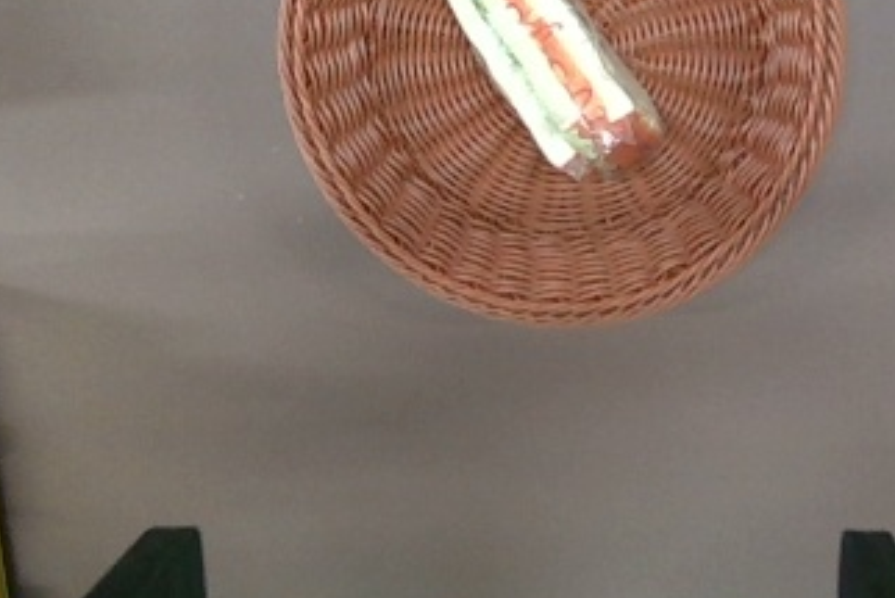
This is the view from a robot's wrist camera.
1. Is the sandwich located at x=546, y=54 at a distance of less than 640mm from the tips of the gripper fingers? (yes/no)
Yes
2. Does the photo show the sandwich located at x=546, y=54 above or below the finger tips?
Above
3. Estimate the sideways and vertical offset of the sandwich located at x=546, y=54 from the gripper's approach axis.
Left: 17mm; up: 62mm
